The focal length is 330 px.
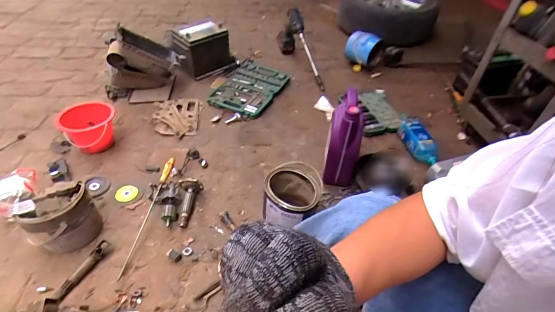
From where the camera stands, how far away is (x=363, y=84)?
63.01 inches

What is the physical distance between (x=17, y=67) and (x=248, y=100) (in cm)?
97.9

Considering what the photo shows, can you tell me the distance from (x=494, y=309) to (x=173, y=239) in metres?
0.77

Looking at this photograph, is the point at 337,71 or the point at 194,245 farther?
the point at 337,71

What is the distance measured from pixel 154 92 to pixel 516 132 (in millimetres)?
1334

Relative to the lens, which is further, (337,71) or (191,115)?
(337,71)

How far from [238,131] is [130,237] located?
51.4 centimetres

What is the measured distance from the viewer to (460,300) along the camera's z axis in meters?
0.41

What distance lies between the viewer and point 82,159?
109.5cm

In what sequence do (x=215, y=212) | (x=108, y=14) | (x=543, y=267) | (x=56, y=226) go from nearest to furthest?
1. (x=543, y=267)
2. (x=56, y=226)
3. (x=215, y=212)
4. (x=108, y=14)

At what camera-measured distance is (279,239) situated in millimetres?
165

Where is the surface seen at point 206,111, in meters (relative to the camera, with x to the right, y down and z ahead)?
(-0.285, -0.177, 1.306)

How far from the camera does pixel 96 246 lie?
85.5 centimetres

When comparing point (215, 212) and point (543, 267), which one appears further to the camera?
point (215, 212)

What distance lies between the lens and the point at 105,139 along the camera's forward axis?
1.07 meters

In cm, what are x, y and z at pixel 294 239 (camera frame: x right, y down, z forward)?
(0.9, 4.1, 16.3)

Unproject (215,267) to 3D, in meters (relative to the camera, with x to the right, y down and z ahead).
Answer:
(-0.161, 0.289, 0.846)

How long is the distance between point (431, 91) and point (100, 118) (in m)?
1.41

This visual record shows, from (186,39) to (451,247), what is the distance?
4.254ft

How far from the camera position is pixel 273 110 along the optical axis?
4.322 ft

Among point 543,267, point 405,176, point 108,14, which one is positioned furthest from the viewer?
point 108,14

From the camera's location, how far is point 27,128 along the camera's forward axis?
115.0 cm

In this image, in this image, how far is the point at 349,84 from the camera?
61.87 inches
